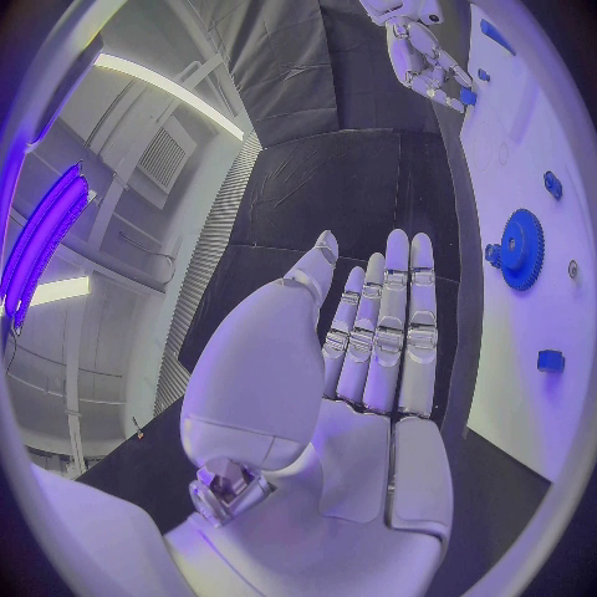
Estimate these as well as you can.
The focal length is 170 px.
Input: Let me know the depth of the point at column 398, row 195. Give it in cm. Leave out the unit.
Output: 69
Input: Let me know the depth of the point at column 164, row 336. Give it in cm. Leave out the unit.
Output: 126
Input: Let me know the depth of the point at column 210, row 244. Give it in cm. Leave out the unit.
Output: 126
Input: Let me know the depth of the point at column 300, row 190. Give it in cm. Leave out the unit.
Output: 95
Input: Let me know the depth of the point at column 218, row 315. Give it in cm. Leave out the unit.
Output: 97
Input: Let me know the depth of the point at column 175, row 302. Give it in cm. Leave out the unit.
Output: 133
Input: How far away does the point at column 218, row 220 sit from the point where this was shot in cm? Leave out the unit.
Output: 131
